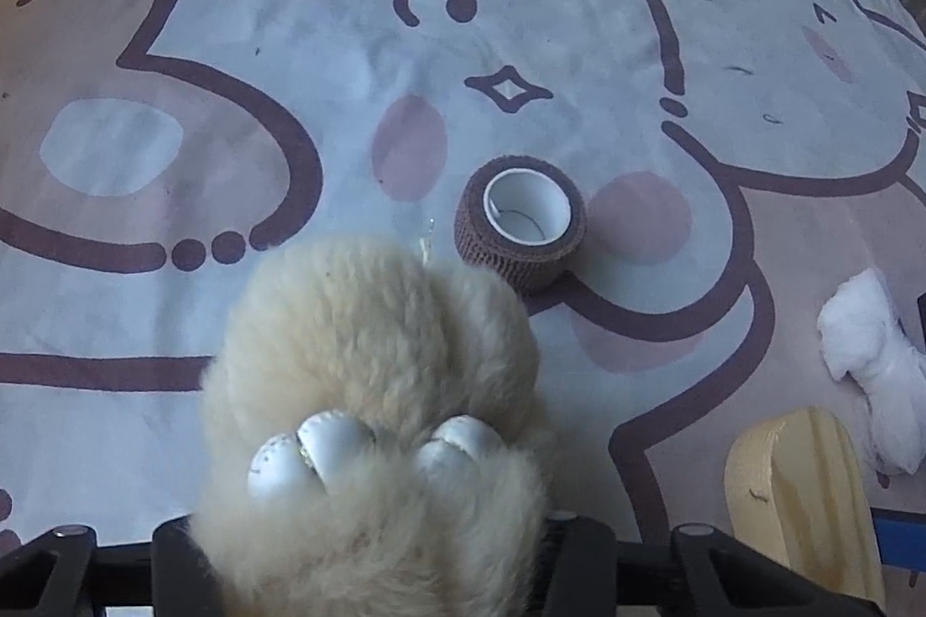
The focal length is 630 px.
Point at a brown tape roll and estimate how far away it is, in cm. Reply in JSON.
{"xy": [519, 215], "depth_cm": 19.9}
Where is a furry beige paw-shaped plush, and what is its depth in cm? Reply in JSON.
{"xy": [369, 518], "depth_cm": 9.7}
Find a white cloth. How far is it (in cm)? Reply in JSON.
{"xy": [864, 343], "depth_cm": 20.0}
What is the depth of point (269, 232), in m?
0.209
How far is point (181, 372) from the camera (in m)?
0.193
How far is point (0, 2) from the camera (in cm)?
23.5
